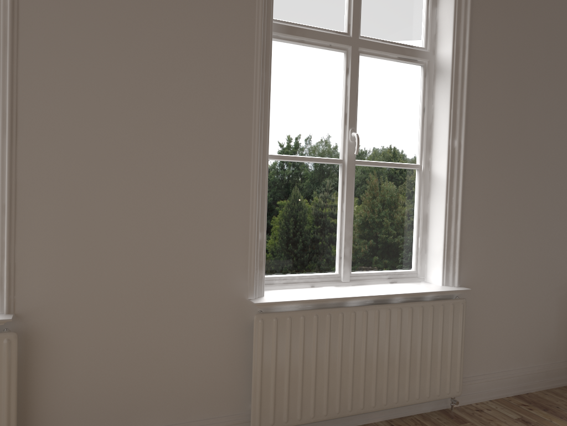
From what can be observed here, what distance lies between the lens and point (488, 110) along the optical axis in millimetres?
2742

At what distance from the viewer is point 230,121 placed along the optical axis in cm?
214

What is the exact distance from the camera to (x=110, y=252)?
1960mm

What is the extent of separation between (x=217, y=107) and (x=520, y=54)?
185 centimetres

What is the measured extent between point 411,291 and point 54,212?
1707 millimetres

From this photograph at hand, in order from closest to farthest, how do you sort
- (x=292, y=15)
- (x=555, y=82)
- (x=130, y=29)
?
(x=130, y=29)
(x=292, y=15)
(x=555, y=82)

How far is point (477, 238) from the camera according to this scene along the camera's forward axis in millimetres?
2754

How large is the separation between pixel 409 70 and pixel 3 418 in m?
2.51

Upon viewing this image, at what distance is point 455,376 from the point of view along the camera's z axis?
263cm

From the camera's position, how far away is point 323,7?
2528 millimetres

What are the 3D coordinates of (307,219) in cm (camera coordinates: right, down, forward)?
(12, 4, 255)

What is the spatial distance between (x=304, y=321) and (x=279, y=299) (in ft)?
0.52

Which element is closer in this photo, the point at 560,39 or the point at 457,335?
the point at 457,335

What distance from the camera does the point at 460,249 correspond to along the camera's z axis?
106 inches

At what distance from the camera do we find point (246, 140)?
7.12 feet

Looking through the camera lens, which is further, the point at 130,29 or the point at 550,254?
the point at 550,254

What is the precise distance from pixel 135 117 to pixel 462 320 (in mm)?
1936

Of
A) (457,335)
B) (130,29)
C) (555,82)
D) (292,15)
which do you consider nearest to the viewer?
(130,29)

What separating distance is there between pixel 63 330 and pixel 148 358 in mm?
353

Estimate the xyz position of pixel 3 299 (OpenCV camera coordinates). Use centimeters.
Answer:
(-104, 32, 182)

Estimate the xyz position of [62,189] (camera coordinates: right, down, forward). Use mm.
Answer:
(-846, -88, 1878)

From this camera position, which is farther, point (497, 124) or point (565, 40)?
point (565, 40)

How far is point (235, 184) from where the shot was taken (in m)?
2.16
